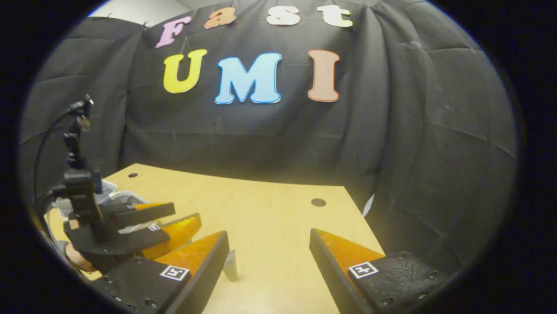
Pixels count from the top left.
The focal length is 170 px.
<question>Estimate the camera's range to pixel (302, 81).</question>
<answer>about 69.0 centimeters</answer>
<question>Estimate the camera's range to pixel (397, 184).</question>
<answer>about 57.9 centimeters</answer>
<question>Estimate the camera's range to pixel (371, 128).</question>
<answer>about 68.7 centimeters</answer>
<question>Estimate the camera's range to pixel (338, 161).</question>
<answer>about 76.5 centimeters</answer>
